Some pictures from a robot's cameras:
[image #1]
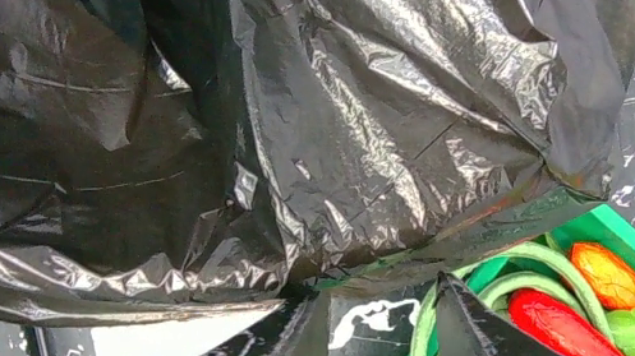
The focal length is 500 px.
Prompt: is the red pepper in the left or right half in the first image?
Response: right

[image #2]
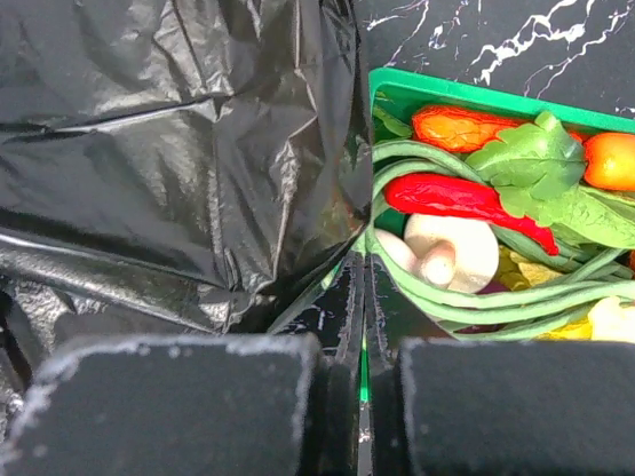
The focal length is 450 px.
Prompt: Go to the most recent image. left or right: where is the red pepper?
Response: right

